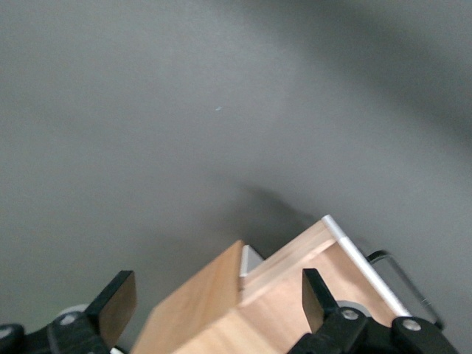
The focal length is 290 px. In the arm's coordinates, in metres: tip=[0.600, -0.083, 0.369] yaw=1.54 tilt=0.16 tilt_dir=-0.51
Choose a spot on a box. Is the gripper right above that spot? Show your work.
Box: pixel (199, 313)
Going straight down, the gripper lands at: (247, 167)
Error right in the image ≈ -0.068 m
Error up in the image ≈ -0.193 m
Image right, in the arm's axes = (cos(yaw), sin(yaw)) = (cos(1.54), sin(1.54)) = (0.031, 1.000)
Image up, in the arm's axes = (-sin(yaw), cos(yaw)) = (-1.000, 0.031)
Move = error right * image right + error up * image up = -0.068 * (0.031, 1.000) + (-0.193) * (-1.000, 0.031) = (0.191, -0.074) m
Target = tip + move = (0.600, -0.083) + (0.191, -0.074) = (0.791, -0.157) m
Distance to move = sqrt(0.191^2 + (-0.074)^2) = 0.205 m
Lined up (within 0.02 m)? 0.205 >= 0.02, so no
